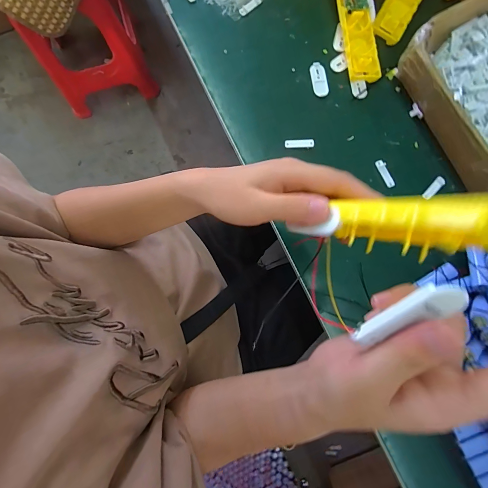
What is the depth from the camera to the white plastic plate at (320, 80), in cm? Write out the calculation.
Edges: (315, 62), (322, 98)
Actual size across the line of sight ≈ 5.1 cm
Size in pixels = √((322 - 315)² + (98 - 62)²) = 37 px
Focal length ≈ 300 px
Distance = focal length · actual size / size in pixels = 300 · 5.1 / 37 = 41.4 cm
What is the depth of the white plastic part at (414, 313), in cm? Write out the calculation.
Edges: (351, 334), (466, 291)
Actual size across the line of sight ≈ 6.1 cm
Size in pixels = √((466 - 351)² + (334 - 291)²) = 123 px
Distance = focal length · actual size / size in pixels = 300 · 6.1 / 123 = 14.9 cm
